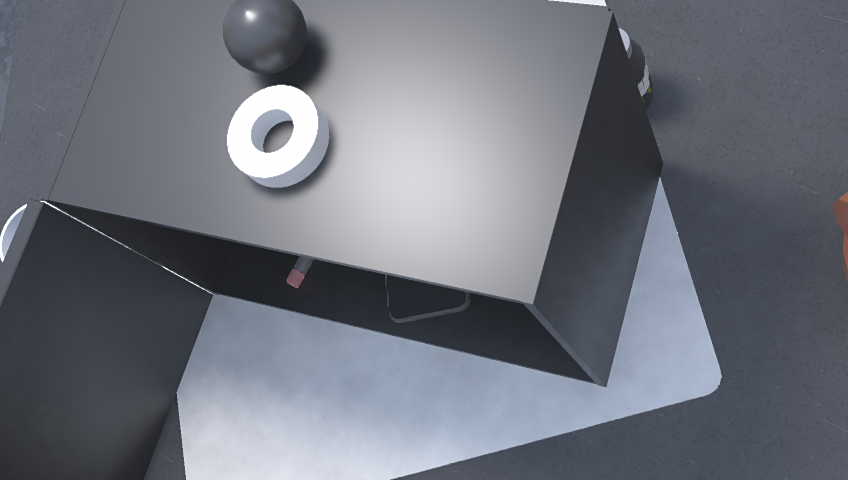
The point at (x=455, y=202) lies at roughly 69.0 cm from the camera.
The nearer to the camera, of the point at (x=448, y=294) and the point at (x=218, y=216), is the point at (x=218, y=216).
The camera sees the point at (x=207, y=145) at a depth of 76.6 cm.
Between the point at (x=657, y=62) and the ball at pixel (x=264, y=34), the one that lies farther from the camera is the point at (x=657, y=62).
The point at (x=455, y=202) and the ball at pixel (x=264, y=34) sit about 16.9 cm from each other.
